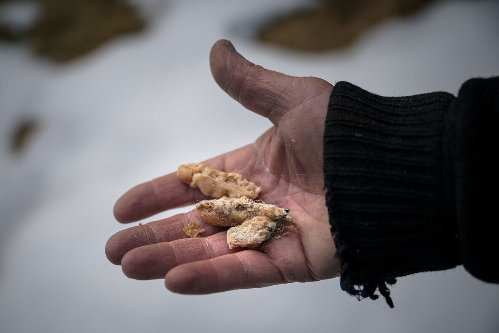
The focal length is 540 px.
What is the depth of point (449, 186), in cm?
30.3
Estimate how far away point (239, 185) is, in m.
0.381
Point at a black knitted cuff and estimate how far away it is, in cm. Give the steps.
Position in the image: (387, 188)
Opposite edges: (379, 96), (392, 305)
Span in pixels = √((392 − 379)² + (305 − 96)²) = 209 px
Actual span ≈ 12.5 cm
Distance = focal length × actual span ÷ span in pixels = 540 × 12.5 ÷ 209 = 32.3 cm
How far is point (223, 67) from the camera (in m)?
0.367
